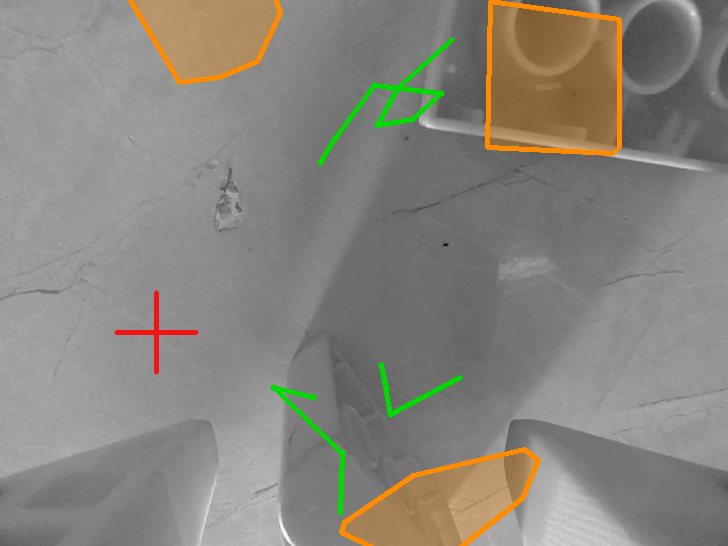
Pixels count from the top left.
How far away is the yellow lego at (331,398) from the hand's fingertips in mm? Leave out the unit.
23
